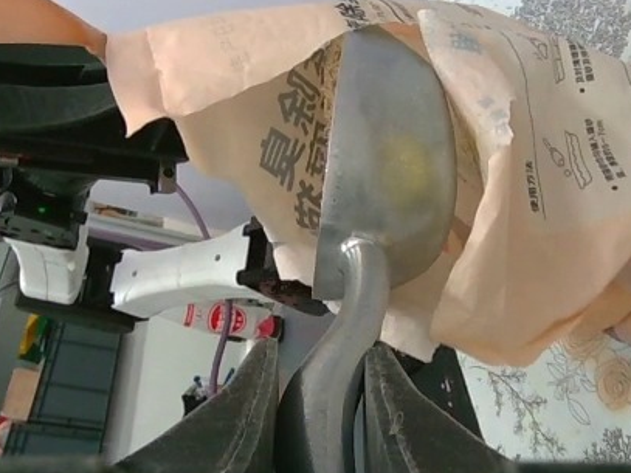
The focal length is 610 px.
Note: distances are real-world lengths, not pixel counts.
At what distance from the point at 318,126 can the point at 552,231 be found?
0.093 metres

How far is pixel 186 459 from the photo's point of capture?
0.075 meters

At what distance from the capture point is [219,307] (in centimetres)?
97.8

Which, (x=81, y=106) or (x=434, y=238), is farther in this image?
(x=81, y=106)

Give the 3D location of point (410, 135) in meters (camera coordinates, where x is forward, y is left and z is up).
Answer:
(0.172, -0.026, 0.028)

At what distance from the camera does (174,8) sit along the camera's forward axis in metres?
0.723

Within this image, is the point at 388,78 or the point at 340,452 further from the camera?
the point at 388,78

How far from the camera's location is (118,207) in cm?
87.7

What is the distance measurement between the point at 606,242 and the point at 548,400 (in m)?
0.167

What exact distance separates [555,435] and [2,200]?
1.261 ft

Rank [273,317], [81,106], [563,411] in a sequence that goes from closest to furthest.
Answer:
[81,106] → [563,411] → [273,317]

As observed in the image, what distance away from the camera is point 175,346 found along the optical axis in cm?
285.6

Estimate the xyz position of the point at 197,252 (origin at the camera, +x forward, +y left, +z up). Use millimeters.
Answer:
(586, 112, -15)

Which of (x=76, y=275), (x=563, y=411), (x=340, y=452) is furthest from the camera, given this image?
(x=76, y=275)

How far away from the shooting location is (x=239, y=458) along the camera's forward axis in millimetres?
78

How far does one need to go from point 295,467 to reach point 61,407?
8.650ft

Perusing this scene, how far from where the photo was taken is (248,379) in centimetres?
11.2

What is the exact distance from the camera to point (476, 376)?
17.03 inches

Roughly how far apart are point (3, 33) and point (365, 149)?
0.126 m

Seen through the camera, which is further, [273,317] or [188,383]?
[188,383]

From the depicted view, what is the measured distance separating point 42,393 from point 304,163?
101.93 inches

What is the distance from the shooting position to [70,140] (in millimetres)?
299

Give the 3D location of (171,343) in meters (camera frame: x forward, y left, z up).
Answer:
(2.857, 0.677, -0.504)
